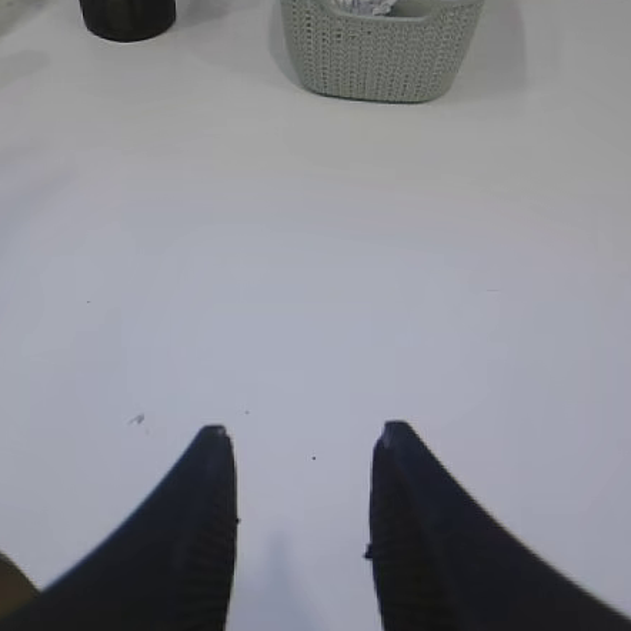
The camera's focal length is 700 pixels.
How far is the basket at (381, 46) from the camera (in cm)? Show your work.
Physical span ~ 13.4 cm
Edge pixels: (286, 42), (470, 42)
Apparent span = 470 - 286 = 184 px
Distance from the camera = focal length * physical span / apparent span = 700 * 13.4 / 184 = 51.0 cm
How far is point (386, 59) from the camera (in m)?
0.505
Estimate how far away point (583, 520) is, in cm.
33.8
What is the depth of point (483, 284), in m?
0.430
